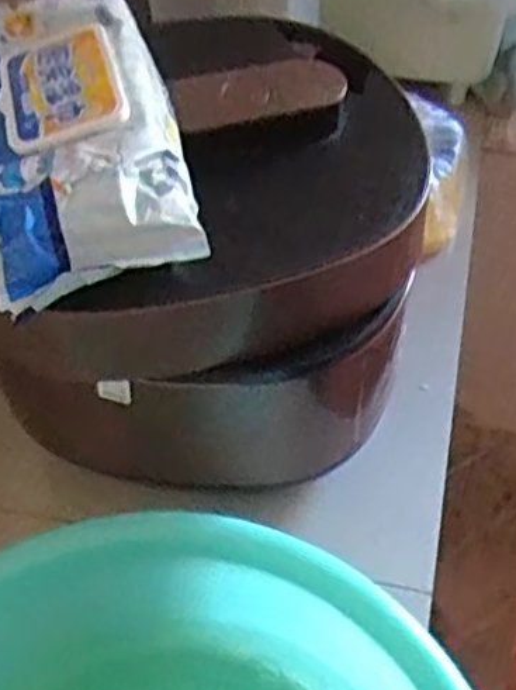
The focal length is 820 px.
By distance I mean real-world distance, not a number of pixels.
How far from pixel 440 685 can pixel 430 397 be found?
308 millimetres

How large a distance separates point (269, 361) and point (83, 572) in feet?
0.57

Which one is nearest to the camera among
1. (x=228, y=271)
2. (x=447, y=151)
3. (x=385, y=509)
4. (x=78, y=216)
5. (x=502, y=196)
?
(x=78, y=216)

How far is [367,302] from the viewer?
0.50 meters

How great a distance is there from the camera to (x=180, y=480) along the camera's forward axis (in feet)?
1.95

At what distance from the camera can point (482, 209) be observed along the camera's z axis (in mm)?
1115

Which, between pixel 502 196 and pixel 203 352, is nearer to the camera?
pixel 203 352

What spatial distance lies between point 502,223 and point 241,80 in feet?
2.35

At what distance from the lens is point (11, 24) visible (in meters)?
0.48

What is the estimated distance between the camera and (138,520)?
50.2 centimetres

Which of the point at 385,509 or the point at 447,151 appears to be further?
the point at 447,151

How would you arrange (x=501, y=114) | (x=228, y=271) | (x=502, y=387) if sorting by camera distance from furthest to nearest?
(x=502, y=387), (x=501, y=114), (x=228, y=271)

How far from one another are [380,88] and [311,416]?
22.9 cm

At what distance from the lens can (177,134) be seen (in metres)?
0.47

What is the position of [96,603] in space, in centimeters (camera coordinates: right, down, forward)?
(-9.9, 15.8, 51.0)

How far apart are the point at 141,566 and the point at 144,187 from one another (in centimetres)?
23.5

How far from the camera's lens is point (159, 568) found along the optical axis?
0.51 meters

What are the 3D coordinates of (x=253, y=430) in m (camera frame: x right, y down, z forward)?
(-0.003, 0.061, 0.587)

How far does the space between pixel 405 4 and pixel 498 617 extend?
0.92 m

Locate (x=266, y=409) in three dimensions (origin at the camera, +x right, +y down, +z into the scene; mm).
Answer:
(6, 45, 584)

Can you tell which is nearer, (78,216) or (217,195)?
(78,216)

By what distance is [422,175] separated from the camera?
50.6 cm

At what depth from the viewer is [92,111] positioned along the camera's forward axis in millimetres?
423
